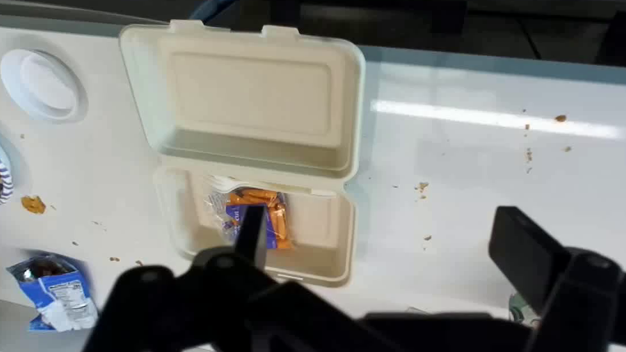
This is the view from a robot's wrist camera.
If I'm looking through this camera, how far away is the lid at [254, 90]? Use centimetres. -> 42.8 centimetres
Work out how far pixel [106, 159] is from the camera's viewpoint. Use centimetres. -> 53.9 centimetres
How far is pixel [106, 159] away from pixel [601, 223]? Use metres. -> 0.571 metres
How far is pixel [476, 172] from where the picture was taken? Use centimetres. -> 42.7 centimetres
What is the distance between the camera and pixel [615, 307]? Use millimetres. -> 93 millimetres
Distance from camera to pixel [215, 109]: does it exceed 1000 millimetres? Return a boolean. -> false
